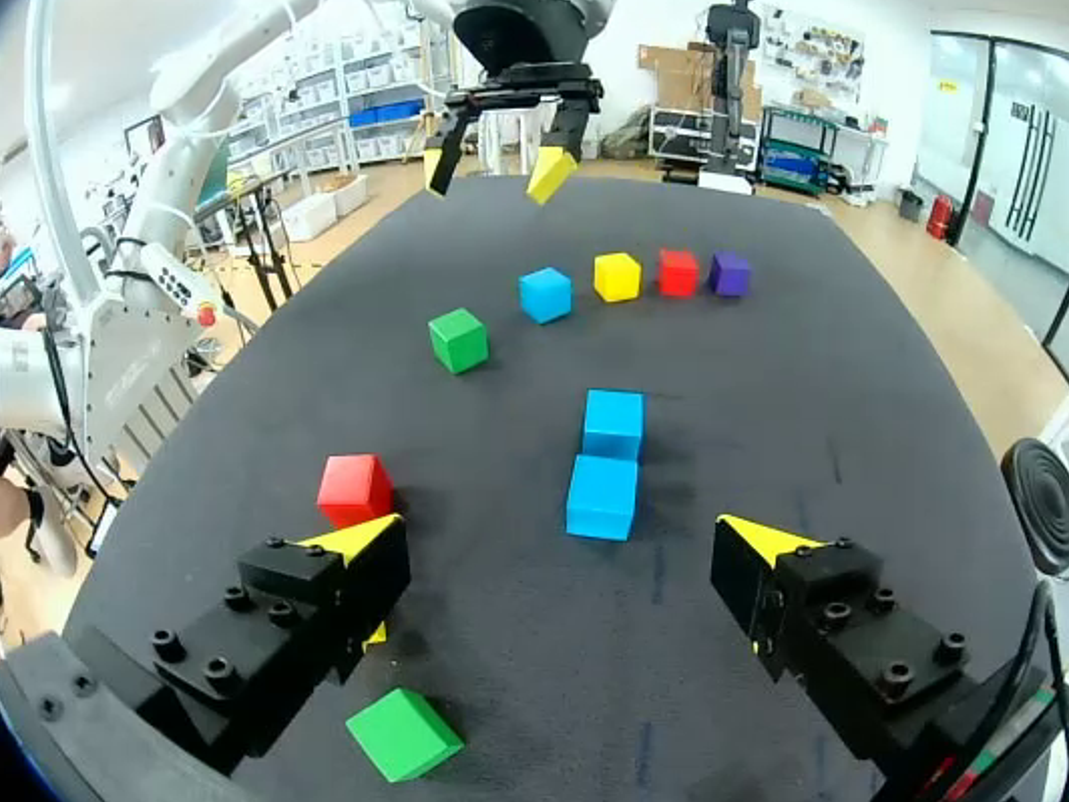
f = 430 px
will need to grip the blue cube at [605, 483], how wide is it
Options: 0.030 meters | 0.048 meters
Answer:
0.030 meters
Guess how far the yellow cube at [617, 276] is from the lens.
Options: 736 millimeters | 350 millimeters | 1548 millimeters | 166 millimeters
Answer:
350 millimeters
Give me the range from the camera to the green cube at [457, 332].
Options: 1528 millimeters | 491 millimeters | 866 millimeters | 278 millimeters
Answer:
278 millimeters
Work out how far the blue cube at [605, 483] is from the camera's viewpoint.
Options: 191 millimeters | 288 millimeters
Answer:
191 millimeters
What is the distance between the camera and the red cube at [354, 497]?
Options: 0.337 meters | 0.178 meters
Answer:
0.178 meters
